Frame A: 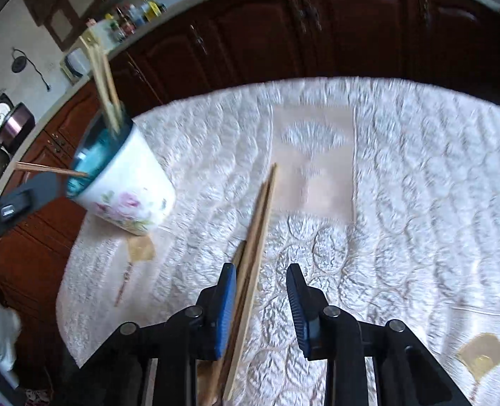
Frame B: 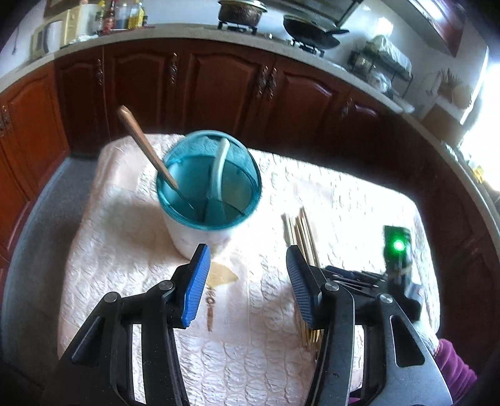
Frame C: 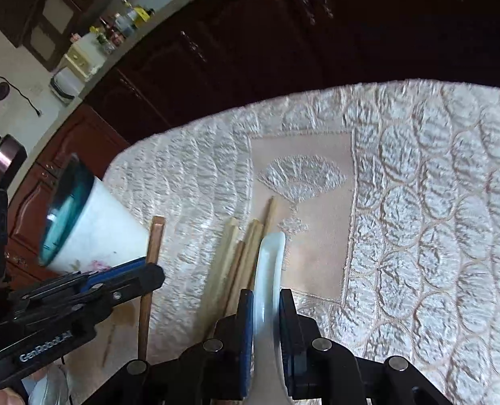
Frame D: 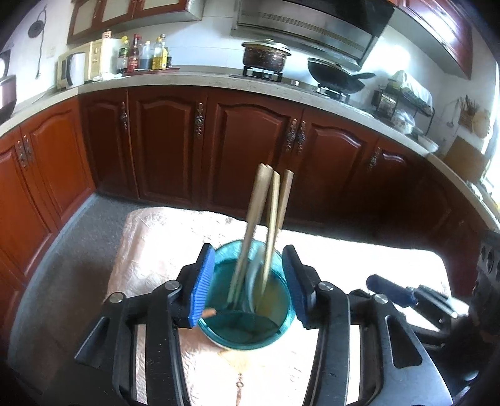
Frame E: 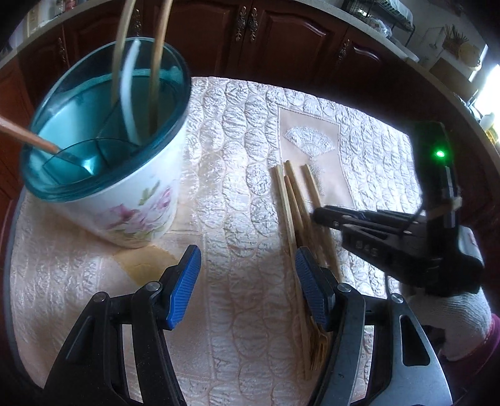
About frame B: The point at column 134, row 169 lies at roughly 29.6 cm from the camera.
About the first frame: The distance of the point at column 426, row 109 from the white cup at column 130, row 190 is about 33.4 cm.
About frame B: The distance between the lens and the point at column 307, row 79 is 69.6 cm.
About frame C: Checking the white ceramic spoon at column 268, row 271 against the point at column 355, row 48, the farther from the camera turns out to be the point at column 355, row 48.
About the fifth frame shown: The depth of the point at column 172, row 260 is 15.6 cm.
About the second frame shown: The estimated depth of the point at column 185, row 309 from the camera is 6.7 cm.
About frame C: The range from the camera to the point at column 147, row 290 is 14.8 cm.
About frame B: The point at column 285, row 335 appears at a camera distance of 22.0 cm.
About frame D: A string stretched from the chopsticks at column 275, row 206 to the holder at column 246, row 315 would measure 13.2 cm.
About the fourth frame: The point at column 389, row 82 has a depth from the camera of 85.1 cm.
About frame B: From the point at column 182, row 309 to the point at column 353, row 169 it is 127.8 cm.
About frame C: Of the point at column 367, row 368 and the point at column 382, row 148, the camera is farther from the point at column 382, row 148.
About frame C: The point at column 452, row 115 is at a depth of 13.0 cm.
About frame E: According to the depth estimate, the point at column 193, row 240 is 16.9 cm from the camera.
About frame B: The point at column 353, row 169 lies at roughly 109.0 cm from the camera.
